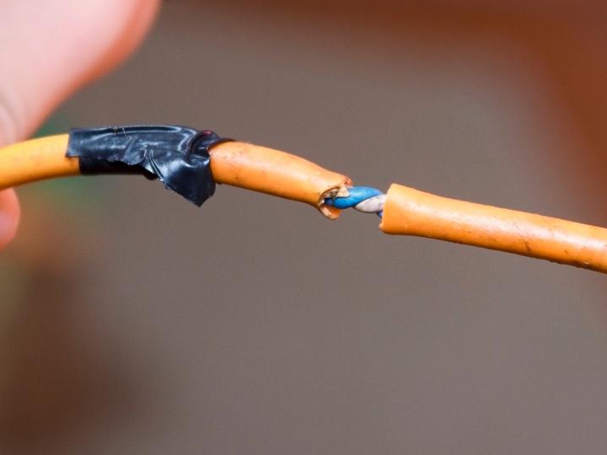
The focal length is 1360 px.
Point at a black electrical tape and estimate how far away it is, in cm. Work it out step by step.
Location: (149, 156)
Edge pixels: (70, 141), (208, 165)
Size in the image = √((208 − 70)² + (165 − 141)²) = 140 px
True size ≈ 2.5 cm
Depth = focal length × true size ÷ size in the image = 1360 × 2.5 ÷ 140 = 24.3 cm
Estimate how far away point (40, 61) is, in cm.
34.4
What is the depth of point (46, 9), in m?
0.343
